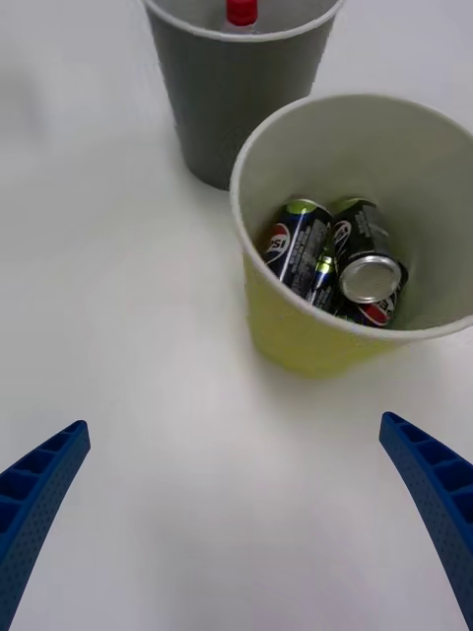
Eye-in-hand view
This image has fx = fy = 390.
Q: Where in the image do you see any gray bin, and how far from the camera (in centimeters)? (Use "n/a" if it's out of view.)
A: (233, 99), 39.5 centimeters
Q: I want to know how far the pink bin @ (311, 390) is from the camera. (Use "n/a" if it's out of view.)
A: n/a
